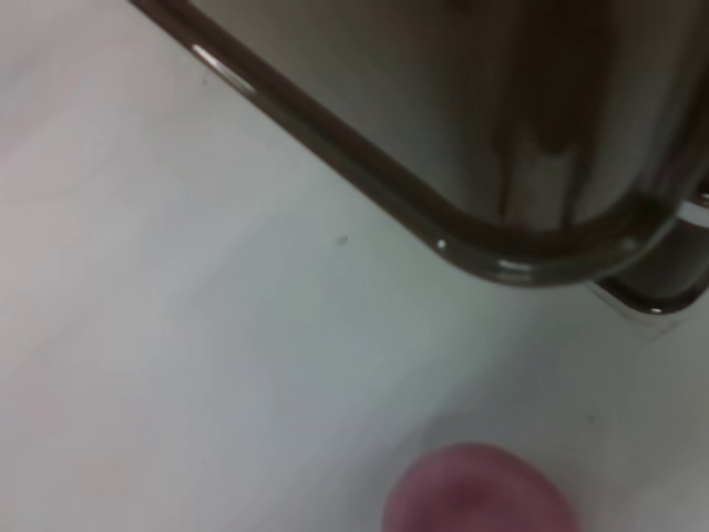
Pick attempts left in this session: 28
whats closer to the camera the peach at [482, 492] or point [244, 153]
The peach at [482, 492].
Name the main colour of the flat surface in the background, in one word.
White
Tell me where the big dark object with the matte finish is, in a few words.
It's glossy, not matte; top right
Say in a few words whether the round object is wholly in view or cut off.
Cut off by the photo's edge
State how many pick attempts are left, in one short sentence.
There are 28 pick attempts left.
